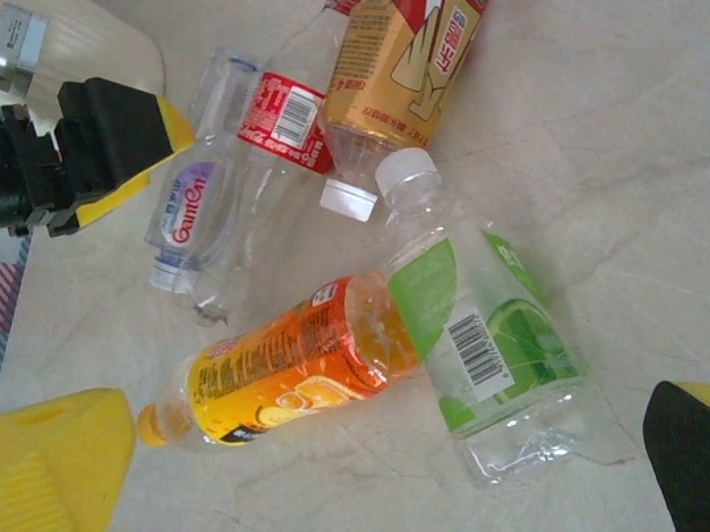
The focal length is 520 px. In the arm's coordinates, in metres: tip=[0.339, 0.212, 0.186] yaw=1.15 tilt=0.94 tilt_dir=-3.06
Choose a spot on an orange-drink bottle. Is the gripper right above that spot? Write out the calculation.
Orange-drink bottle: pixel (335, 350)
Going straight down, the gripper lands at: (585, 398)
Gap right in the image ~ -0.104 m
Gap up in the image ~ 0.022 m
Image right, in the arm's axes = (cos(yaw), sin(yaw)) = (cos(1.15), sin(1.15)) = (0.408, 0.913)
Image up, in the arm's axes = (-sin(yaw), cos(yaw)) = (-0.913, 0.408)
Move = gap right * image right + gap up * image up = -0.104 * (0.408, 0.913) + 0.022 * (-0.913, 0.408) = (-0.063, -0.086) m
New position = tip + move = (0.339, 0.212) + (-0.063, -0.086) = (0.276, 0.126) m
Distance to move = sqrt((-0.063)**2 + (-0.086)**2) = 0.107 m
Lined up (within 0.02 m)? 0.107 >= 0.02, so no
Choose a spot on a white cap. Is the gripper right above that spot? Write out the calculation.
White cap: pixel (405, 163)
Going straight down, the gripper lands at: (585, 398)
Gap right in the image ~ -0.073 m
Gap up in the image ~ 0.117 m
Image right, in the arm's axes = (cos(yaw), sin(yaw)) = (cos(1.15), sin(1.15)) = (0.408, 0.913)
Image up, in the arm's axes = (-sin(yaw), cos(yaw)) = (-0.913, 0.408)
Move = gap right * image right + gap up * image up = -0.073 * (0.408, 0.913) + 0.117 * (-0.913, 0.408) = (-0.137, -0.019) m
New position = tip + move = (0.339, 0.212) + (-0.137, -0.019) = (0.202, 0.193) m
Distance to move = sqrt((-0.137)**2 + (-0.019)**2) = 0.138 m
Lined up (within 0.02 m)? 0.138 >= 0.02, so no
